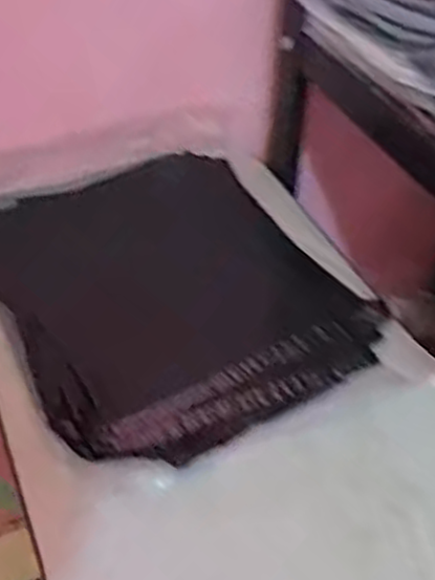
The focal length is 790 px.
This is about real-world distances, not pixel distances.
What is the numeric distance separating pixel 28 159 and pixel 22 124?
0.248 feet

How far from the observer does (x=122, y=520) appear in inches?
27.74

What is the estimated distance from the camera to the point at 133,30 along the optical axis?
0.920 metres

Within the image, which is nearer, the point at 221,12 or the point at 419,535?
the point at 419,535

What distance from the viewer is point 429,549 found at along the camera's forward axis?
0.707m

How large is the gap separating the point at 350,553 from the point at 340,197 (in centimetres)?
55.8

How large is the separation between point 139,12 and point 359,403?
0.506 meters

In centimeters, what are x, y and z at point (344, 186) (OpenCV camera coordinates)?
(17.5, -14.4, 111.3)

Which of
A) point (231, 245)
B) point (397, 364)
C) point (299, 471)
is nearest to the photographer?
point (299, 471)

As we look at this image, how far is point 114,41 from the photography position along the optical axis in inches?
35.76

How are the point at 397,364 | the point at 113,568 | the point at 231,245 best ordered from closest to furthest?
the point at 113,568
the point at 397,364
the point at 231,245

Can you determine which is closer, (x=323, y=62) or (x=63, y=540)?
(x=63, y=540)

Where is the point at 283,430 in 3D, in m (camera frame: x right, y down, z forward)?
(0.064, 0.139, 0.780)

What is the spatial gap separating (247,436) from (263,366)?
0.287 ft

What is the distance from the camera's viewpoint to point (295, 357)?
32.85 inches

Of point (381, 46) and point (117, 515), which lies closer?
point (117, 515)

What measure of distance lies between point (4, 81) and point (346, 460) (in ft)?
1.722

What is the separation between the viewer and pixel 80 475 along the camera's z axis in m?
0.733

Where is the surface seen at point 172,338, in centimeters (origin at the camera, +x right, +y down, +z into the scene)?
(-5.1, 5.4, 88.1)

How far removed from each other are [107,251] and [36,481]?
30.2cm

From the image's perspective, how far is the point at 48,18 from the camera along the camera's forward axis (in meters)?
0.801

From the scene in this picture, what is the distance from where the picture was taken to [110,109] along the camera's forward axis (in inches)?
39.00

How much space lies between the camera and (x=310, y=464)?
0.757 m
